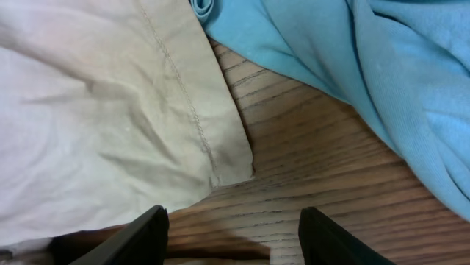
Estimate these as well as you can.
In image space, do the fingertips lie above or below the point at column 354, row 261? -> The fingertips appear above the point at column 354, row 261 in the shot.
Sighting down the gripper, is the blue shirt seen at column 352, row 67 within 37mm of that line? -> No
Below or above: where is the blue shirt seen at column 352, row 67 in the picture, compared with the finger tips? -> The blue shirt seen at column 352, row 67 appears above the finger tips in the picture.
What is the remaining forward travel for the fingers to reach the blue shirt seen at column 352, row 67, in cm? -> Something like 5.5cm.
